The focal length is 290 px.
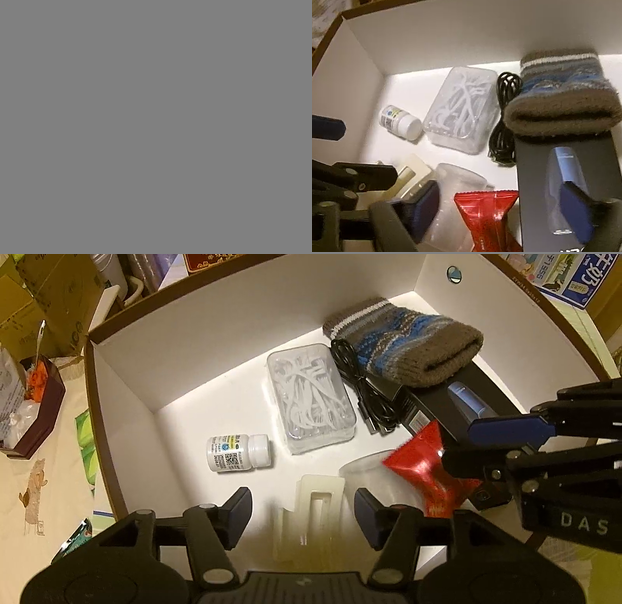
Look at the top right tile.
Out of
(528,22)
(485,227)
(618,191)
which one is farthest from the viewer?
(528,22)

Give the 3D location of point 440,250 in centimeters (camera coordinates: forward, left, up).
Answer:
(24.7, 2.6, -11.0)

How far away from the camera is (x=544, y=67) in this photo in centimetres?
29.8

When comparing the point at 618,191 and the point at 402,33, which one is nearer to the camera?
the point at 618,191

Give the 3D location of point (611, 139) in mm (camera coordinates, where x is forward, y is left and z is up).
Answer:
(210, -111, -12)

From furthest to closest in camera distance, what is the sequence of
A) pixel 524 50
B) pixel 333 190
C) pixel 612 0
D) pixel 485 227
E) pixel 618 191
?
pixel 524 50 → pixel 612 0 → pixel 485 227 → pixel 618 191 → pixel 333 190

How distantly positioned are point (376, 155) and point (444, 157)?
85mm

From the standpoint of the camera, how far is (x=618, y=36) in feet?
0.907

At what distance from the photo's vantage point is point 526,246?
0.190 metres

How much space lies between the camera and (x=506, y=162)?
26.9 centimetres

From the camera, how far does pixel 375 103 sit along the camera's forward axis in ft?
1.217

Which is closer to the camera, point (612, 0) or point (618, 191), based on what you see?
point (618, 191)

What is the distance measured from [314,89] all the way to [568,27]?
10.54 inches

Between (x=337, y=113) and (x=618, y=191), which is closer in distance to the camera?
(x=618, y=191)

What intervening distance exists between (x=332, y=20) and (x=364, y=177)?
0.975 metres

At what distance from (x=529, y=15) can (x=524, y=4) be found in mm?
16

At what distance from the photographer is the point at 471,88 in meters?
0.304

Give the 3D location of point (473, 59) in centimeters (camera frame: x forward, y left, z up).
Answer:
(34.4, -0.6, 7.7)

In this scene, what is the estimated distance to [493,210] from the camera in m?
0.218

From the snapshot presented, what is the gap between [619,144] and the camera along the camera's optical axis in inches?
9.82

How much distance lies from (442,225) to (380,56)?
22.3cm

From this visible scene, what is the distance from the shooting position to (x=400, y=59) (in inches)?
14.17

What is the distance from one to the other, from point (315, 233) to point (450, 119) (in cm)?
22.1
